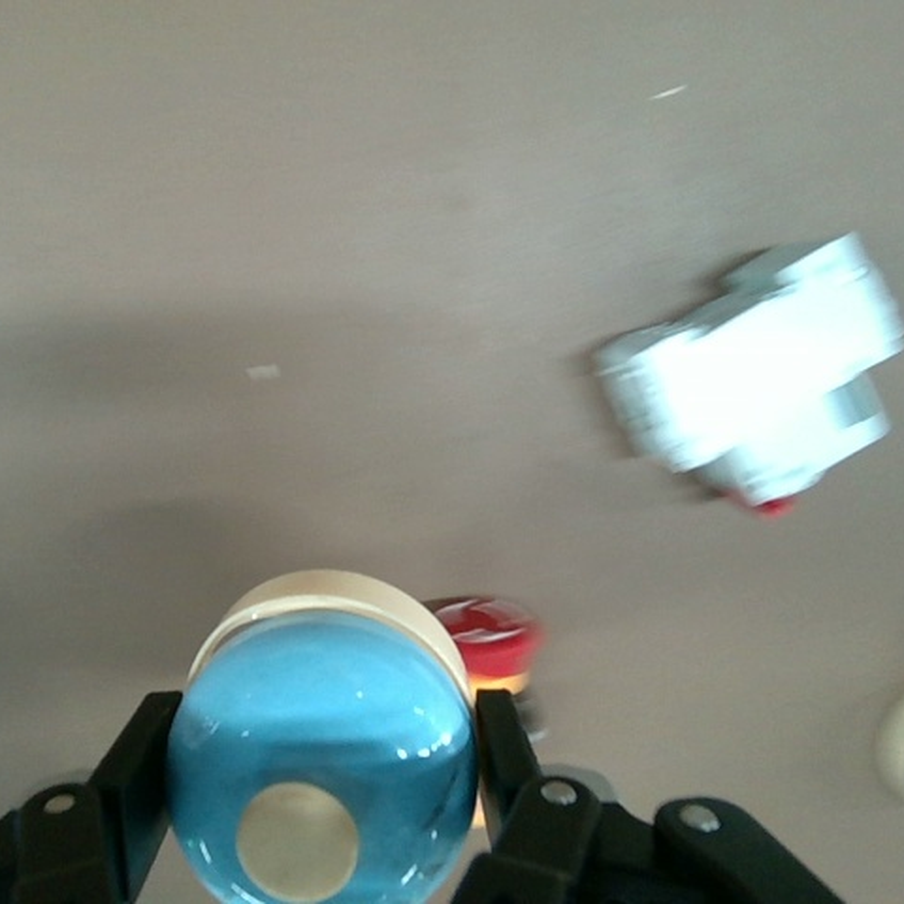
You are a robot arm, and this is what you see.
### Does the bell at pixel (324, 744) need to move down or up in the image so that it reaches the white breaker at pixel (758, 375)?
up

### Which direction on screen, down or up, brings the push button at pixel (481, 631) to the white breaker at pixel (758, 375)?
up

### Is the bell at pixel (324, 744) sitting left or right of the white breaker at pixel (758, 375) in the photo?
left

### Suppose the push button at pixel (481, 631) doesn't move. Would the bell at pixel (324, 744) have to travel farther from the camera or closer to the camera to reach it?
farther

